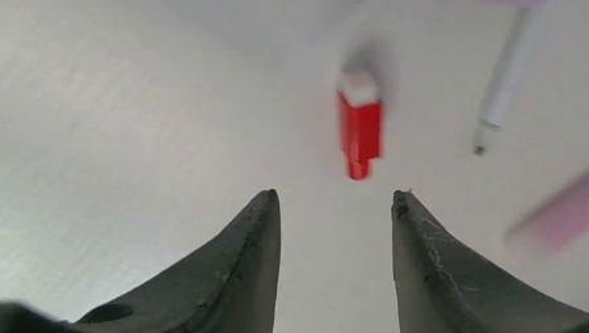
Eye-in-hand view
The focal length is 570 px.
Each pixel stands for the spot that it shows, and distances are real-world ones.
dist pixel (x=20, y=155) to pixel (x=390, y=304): 17.7 cm.
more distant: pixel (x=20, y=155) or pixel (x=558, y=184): Pixel (x=558, y=184).
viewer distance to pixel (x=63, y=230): 19.2 cm.
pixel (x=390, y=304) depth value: 27.4 cm.
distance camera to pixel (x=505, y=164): 23.5 cm.
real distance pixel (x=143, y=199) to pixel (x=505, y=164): 14.7 cm.
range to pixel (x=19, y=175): 17.5 cm.
